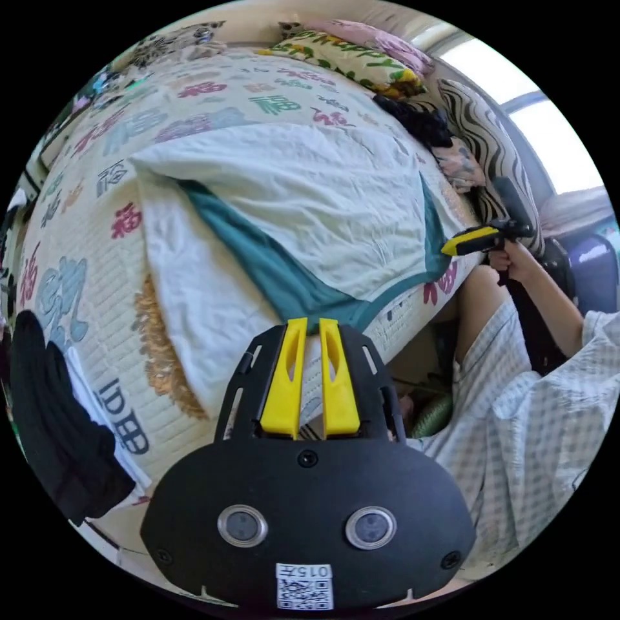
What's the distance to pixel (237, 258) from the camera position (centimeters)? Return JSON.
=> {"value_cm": 16.8}
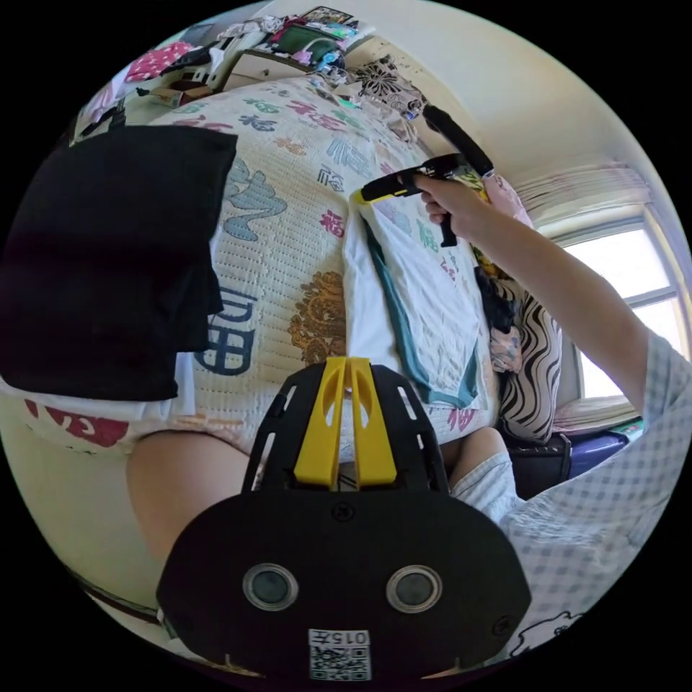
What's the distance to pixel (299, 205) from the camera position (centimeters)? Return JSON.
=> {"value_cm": 23.7}
